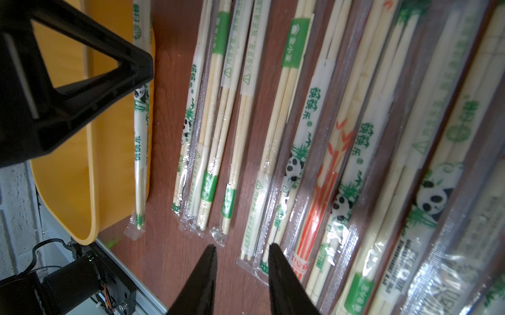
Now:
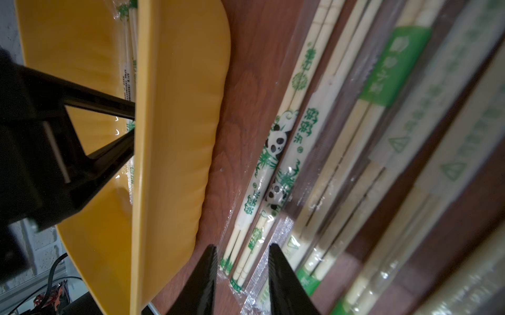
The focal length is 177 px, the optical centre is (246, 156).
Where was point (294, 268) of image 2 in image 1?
[203, 173]
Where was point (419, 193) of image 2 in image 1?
[243, 98]
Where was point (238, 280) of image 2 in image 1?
[176, 202]
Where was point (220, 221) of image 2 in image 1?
[161, 160]
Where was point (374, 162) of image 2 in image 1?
[224, 87]
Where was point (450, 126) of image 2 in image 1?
[245, 58]
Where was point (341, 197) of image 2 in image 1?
[215, 114]
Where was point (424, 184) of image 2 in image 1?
[244, 92]
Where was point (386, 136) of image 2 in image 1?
[225, 71]
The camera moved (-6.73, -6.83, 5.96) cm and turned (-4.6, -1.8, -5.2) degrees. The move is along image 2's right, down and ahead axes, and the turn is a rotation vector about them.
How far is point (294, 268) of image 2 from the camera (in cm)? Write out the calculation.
In image 1: (203, 173)
Lens distortion: small, but non-square pixels can throw off triangulation
Depth by eye ≈ 11.2 cm
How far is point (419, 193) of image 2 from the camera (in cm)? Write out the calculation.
In image 1: (243, 98)
Lens distortion: small
With the camera's turn undone = (243, 98) rotated by (4.6, 1.8, 5.2) degrees = (255, 82)
Shift in x = 255 - 419 = -164 px
Pixels from centre = 255 - 246 = 9 px
Depth = (focal length * move right - pixels from centre * move ahead) / shift = (177 * (-6.73) - 9 * 5.96) / (-164) = (-1191.21 - 53.64) / (-164) = -1244.85 / (-164) = 7.6 cm
